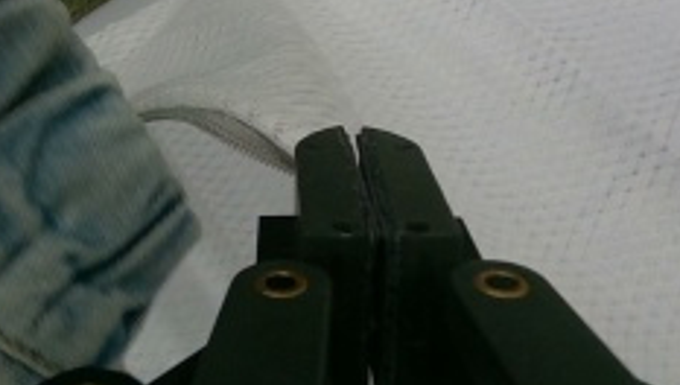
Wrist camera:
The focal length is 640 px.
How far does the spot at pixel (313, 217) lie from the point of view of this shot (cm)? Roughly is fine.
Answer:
8 cm
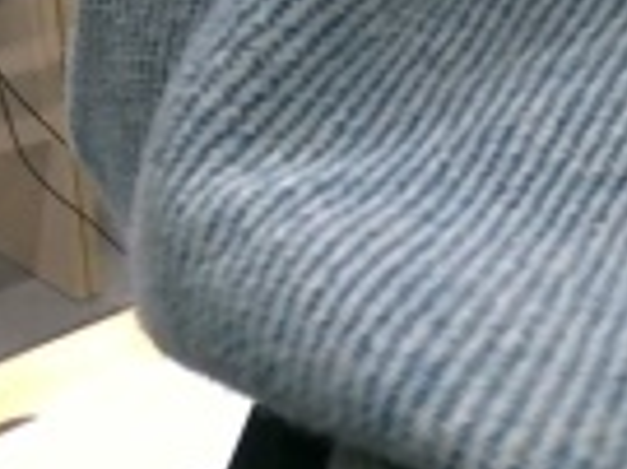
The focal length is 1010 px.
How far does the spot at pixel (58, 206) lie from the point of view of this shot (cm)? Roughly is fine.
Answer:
187 cm
